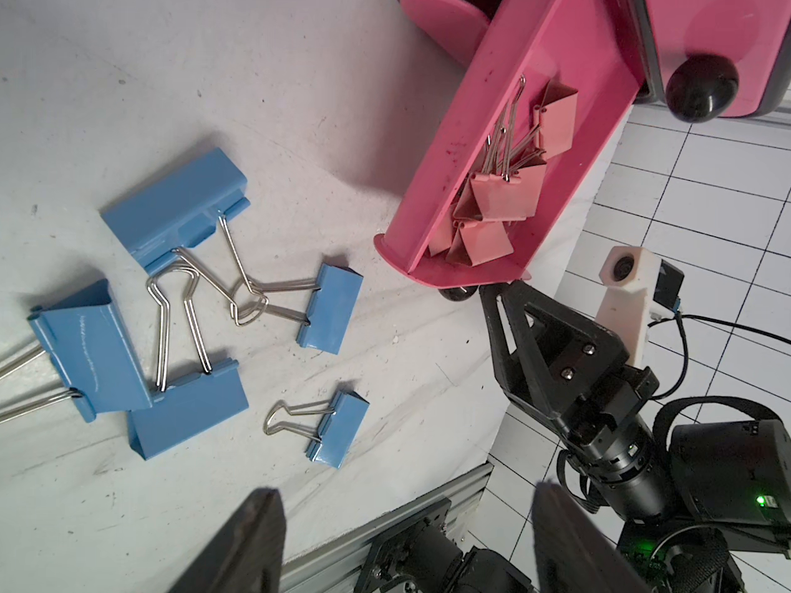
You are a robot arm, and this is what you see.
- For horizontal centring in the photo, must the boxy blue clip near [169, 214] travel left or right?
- right
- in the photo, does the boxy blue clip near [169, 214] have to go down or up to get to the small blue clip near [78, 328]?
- down
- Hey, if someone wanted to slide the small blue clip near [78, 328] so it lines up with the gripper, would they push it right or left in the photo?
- right
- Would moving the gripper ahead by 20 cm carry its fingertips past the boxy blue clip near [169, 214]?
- yes
